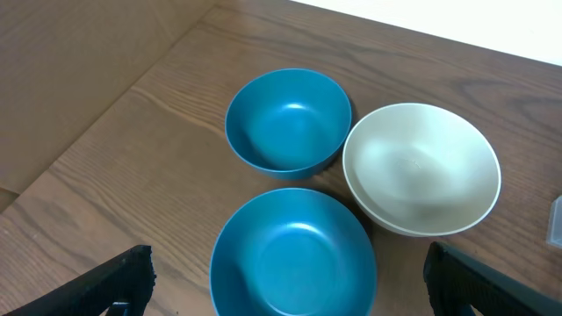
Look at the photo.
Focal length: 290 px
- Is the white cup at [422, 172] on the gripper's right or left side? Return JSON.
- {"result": "right"}
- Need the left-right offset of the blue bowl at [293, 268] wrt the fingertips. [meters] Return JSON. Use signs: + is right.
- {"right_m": 0.013}
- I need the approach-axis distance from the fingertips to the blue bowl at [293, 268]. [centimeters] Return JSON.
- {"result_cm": 17.6}
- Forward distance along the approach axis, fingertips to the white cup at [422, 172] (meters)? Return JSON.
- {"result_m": 0.265}
